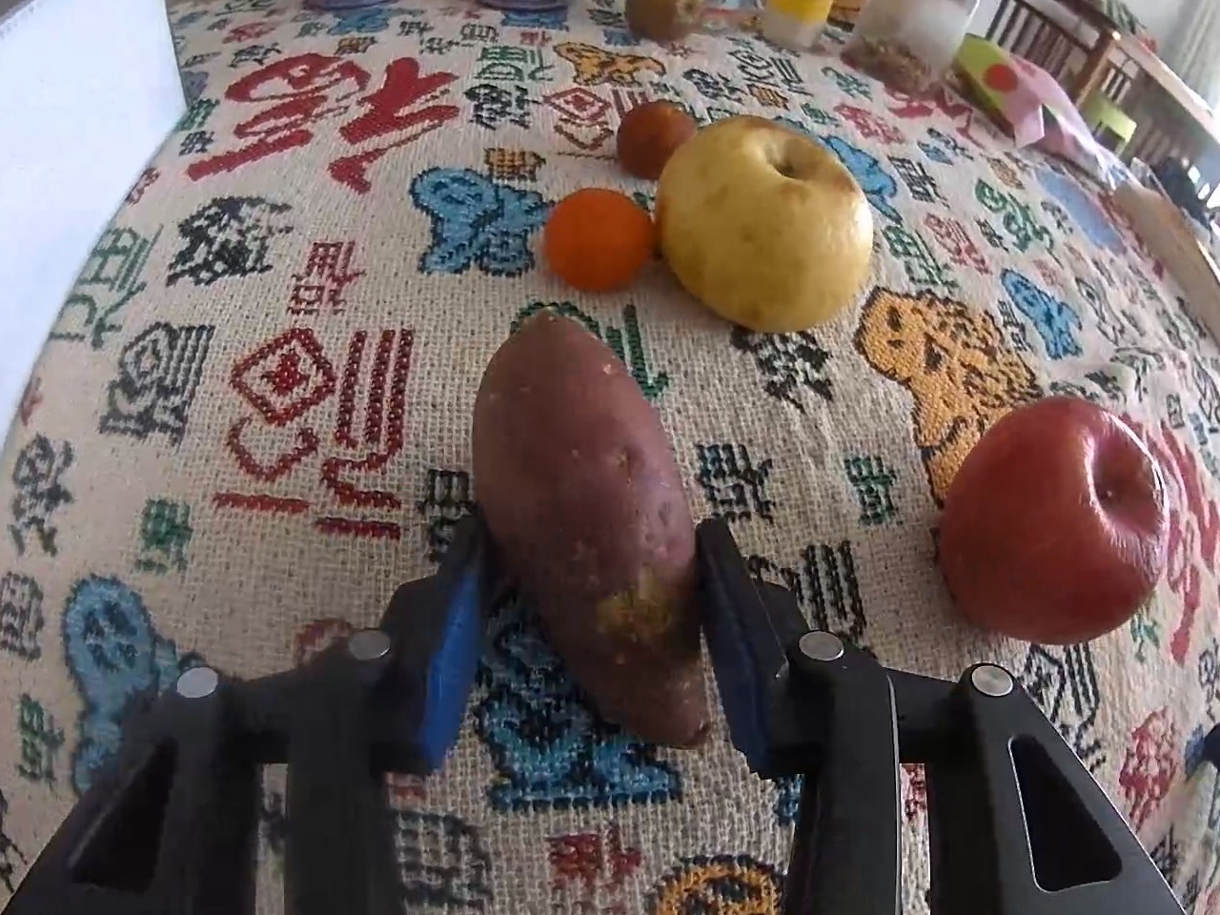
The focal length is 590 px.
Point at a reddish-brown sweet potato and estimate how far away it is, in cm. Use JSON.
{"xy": [588, 506], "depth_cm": 10.2}
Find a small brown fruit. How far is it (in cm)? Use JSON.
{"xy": [655, 139], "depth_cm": 20.4}
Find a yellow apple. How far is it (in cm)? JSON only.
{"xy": [764, 225], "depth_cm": 14.5}
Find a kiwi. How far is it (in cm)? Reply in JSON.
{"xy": [664, 6], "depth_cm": 29.0}
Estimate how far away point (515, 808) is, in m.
0.095
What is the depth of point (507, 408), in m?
0.112
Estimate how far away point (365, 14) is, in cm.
29.1
